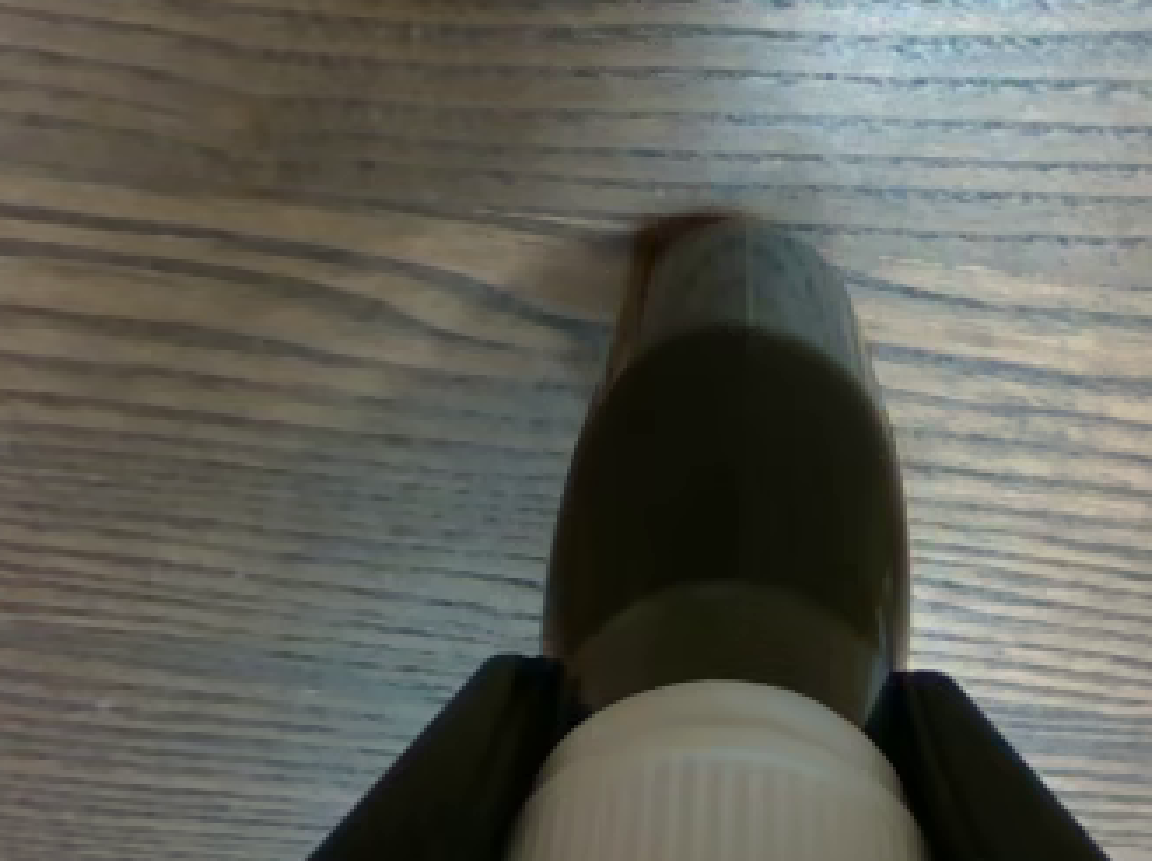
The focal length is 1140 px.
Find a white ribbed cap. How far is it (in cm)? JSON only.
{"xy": [716, 824], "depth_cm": 6.7}
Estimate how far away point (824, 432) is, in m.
0.116
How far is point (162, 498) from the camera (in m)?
0.169
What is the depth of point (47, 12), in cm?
14.8
